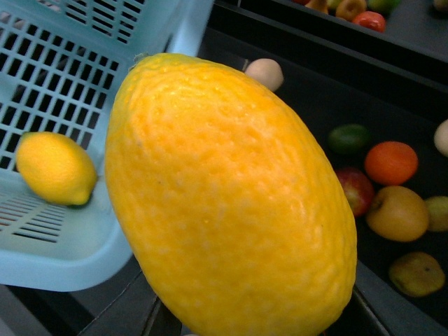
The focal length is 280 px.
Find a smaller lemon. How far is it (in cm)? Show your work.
Location: (57, 169)
Edge pixels: (16, 154), (95, 183)
Span in pixels = sqrt((95 - 16)**2 + (183 - 154)**2) = 84 px
True span ~ 7.7 cm
Distance = focal length * true span / span in pixels = 280 * 7.7 / 84 = 25.7 cm
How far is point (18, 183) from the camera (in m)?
0.278
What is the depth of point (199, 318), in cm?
6.1
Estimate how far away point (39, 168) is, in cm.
25.2
